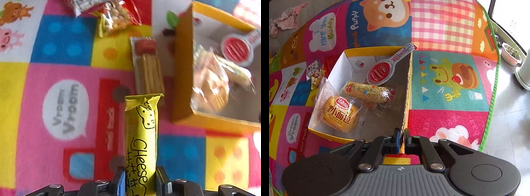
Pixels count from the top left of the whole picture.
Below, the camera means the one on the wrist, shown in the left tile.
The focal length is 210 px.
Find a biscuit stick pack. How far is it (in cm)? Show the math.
Position in the image: (147, 67)
Edges: (133, 68), (160, 65)
Apparent span = √((160 - 133)² + (68 - 65)²) = 27 px
True span ≈ 4.3 cm
Depth = focal length × true span / apparent span = 210 × 4.3 / 27 = 33.4 cm
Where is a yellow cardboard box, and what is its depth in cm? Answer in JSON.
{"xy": [181, 62], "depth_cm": 32.0}
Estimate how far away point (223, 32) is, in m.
0.343
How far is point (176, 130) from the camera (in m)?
0.332
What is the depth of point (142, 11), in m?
0.356
